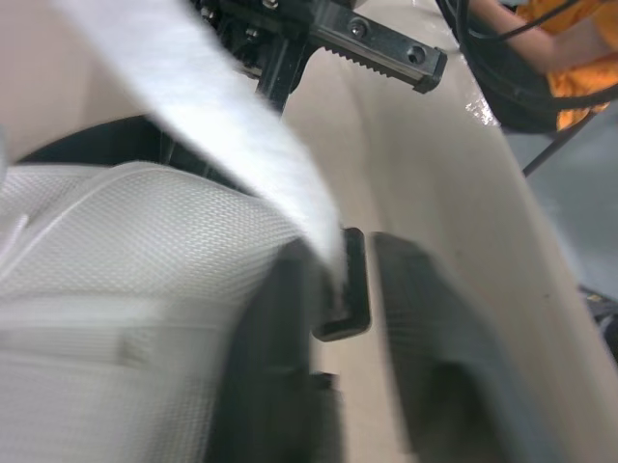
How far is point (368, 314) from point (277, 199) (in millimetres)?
36

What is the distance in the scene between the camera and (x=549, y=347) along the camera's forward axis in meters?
0.180

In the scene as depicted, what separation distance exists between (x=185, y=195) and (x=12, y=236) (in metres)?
0.040

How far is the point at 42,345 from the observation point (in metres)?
0.081

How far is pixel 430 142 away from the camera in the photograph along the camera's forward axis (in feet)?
0.742

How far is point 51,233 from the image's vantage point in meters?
0.090

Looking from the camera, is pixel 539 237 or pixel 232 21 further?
pixel 539 237

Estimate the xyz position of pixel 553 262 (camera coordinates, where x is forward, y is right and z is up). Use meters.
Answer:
(0.212, 0.137, -0.019)

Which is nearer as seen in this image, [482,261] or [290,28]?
[290,28]

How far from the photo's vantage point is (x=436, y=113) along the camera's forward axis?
0.244 m

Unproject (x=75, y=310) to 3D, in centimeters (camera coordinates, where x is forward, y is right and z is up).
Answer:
(8.4, -5.2, -1.8)

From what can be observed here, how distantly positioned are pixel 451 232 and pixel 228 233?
135 mm

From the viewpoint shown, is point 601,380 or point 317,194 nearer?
point 317,194

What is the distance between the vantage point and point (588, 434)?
0.164 meters

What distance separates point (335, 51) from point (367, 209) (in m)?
0.079

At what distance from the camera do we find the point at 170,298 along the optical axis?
3.51 inches

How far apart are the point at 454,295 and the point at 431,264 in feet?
0.037

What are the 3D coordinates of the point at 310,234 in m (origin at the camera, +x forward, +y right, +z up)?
(0.094, 0.000, -0.001)

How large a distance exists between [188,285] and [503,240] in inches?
6.95

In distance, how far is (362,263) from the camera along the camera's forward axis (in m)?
0.093

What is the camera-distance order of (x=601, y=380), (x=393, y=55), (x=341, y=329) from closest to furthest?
1. (x=341, y=329)
2. (x=393, y=55)
3. (x=601, y=380)

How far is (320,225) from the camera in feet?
0.316

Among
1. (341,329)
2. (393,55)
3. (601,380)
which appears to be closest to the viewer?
(341,329)
